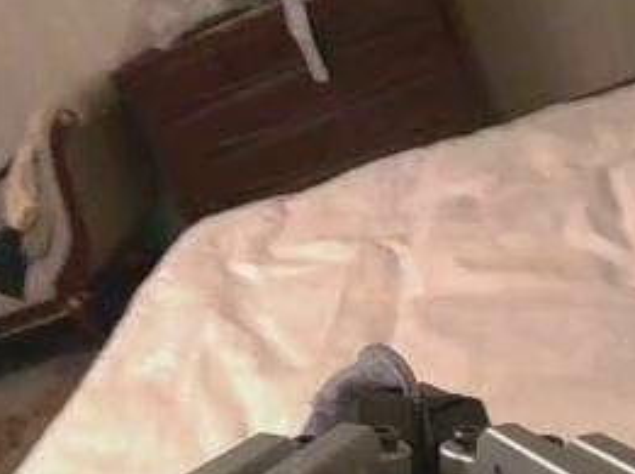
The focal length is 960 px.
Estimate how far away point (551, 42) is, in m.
3.605
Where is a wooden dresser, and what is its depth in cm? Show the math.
Location: (225, 103)
Edge pixels: (154, 152), (456, 31)
Size in pixels = √((456 - 154)² + (152 - 31)²) = 325 px
True size ≈ 113.2 cm
Depth = focal length · true size / size in pixels = 960 · 113.2 / 325 = 334.4 cm
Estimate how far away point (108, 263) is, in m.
3.369
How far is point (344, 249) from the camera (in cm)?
141.1
